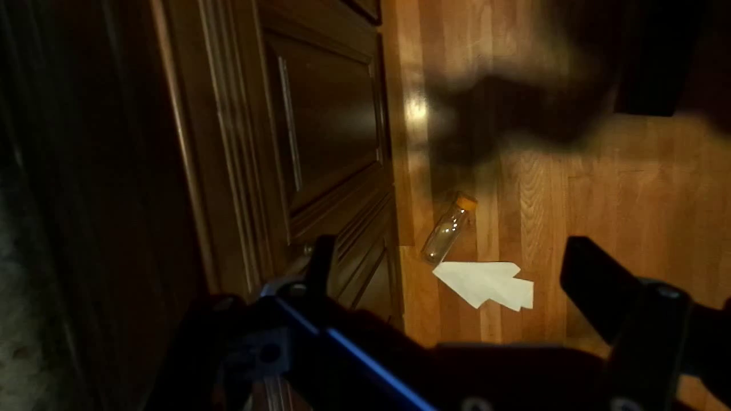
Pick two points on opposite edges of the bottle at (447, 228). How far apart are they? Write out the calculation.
True size ≈ 19.2 cm
Opposite edges: (427, 261), (468, 196)
Apparent size = sqrt((468 - 427)^2 + (261 - 196)^2) = 77 px
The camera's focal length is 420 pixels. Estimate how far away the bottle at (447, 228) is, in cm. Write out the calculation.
Distance = focal length * true size / apparent size = 420 * 19.2 / 77 = 104.7 cm
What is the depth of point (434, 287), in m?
1.098
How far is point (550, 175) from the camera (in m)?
0.965
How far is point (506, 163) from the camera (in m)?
0.980
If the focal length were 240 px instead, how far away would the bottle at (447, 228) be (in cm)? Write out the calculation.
Distance = focal length * true size / apparent size = 240 * 19.2 / 77 = 59.8 cm
